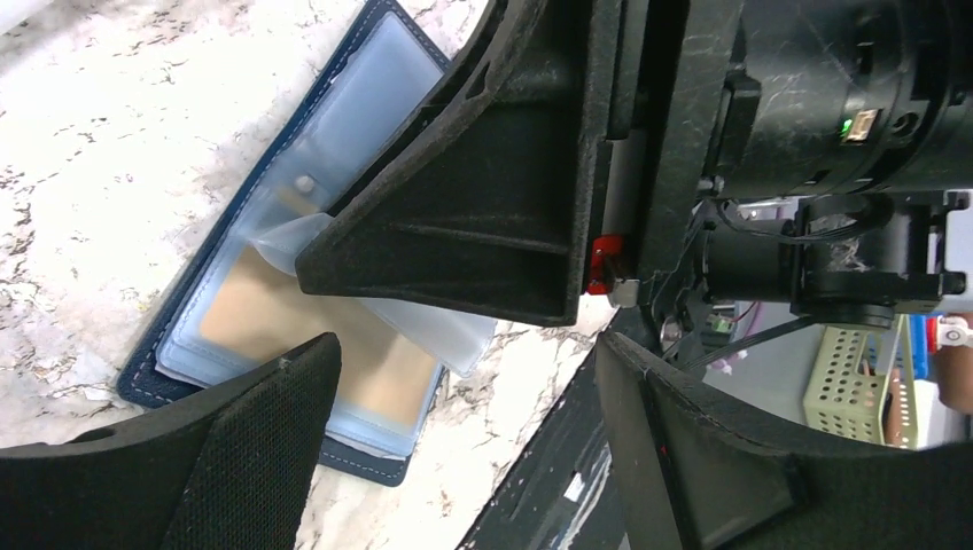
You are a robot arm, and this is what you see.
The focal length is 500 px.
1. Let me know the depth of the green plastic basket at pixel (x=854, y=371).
About 0.623 m.
